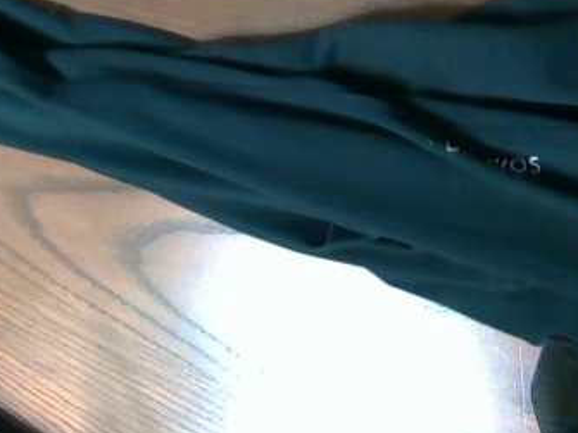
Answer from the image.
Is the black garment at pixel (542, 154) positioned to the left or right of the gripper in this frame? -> right
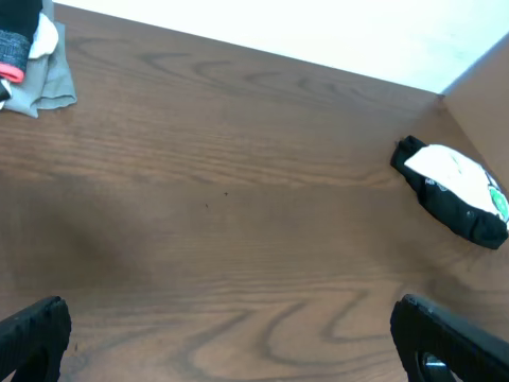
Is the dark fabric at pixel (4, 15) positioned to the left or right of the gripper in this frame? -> left
